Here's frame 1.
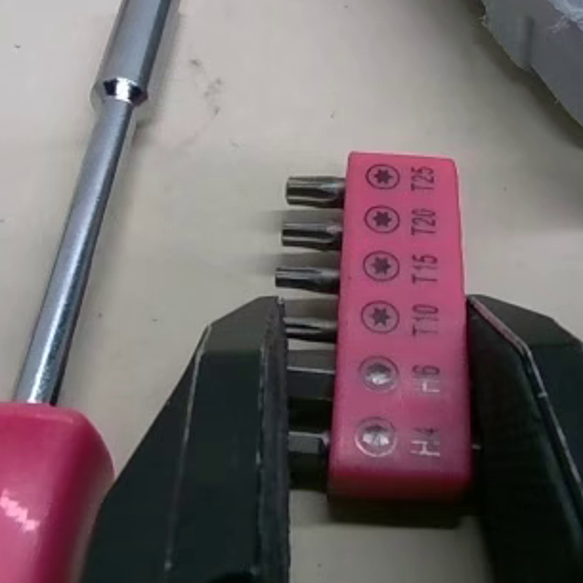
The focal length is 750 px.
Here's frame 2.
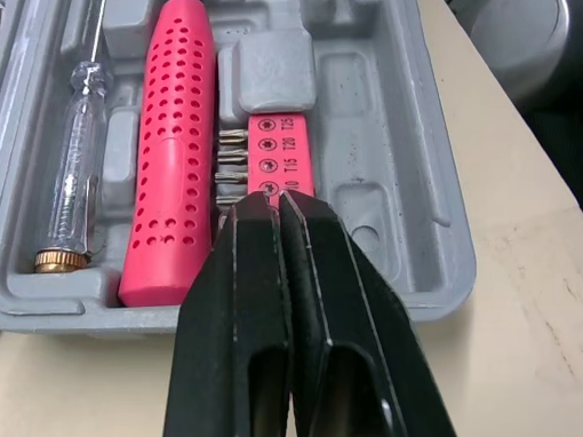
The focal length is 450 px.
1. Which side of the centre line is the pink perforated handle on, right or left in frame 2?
Left.
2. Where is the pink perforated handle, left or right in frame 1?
Right.
